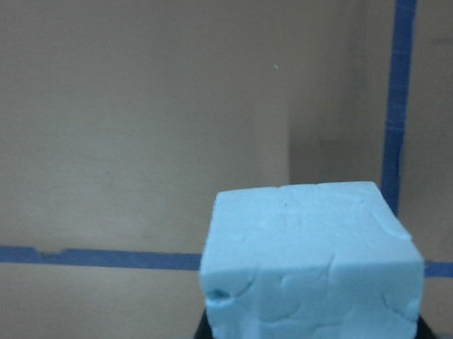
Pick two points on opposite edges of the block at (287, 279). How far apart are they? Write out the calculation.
True size ~ 5.8 cm
Edges: (200, 279), (422, 279)
Size in pixels = 422 - 200 = 222 px
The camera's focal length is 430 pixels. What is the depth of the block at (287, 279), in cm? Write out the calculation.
Distance from the camera = focal length * true size / size in pixels = 430 * 5.8 / 222 = 11.2 cm
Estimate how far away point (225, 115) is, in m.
0.215
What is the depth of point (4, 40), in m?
0.207
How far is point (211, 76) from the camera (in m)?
0.210
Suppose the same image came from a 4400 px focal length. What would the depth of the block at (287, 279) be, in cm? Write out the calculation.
Distance from the camera = focal length * true size / size in pixels = 4400 * 5.8 / 222 = 115.0 cm
